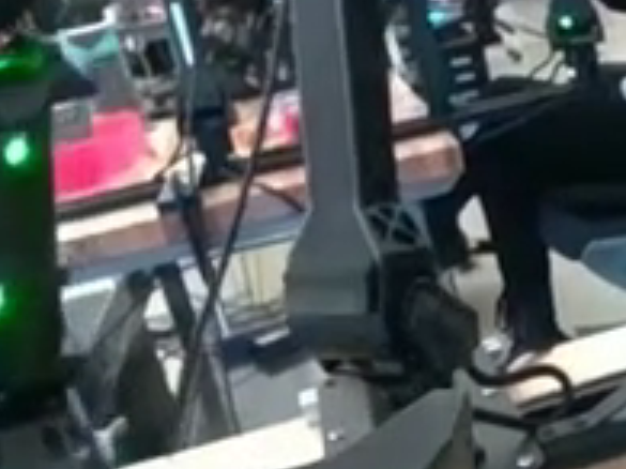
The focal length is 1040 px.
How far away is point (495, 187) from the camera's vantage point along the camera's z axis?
2003mm

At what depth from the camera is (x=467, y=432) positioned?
98 millimetres

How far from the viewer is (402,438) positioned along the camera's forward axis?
0.095m

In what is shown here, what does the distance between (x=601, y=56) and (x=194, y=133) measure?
2.270 ft

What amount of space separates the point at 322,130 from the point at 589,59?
124.4cm

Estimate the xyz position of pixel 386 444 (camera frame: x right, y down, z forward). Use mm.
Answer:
(7, 19, 94)

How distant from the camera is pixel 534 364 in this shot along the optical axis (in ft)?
2.215

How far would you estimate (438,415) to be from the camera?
101mm

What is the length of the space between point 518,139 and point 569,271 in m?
0.334

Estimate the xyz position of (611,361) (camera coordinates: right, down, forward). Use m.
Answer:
(0.210, 0.090, 0.715)

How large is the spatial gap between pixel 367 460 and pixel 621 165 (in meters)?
1.892

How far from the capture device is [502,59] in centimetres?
184.6

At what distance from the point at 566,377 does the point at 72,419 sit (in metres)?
0.341

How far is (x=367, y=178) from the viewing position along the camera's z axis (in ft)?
1.923

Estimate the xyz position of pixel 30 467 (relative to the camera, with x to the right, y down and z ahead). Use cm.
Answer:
(-9.8, 8.5, 41.1)

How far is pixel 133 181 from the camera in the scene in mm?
1799

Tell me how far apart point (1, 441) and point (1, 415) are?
23mm

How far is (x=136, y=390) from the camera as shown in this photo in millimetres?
2241
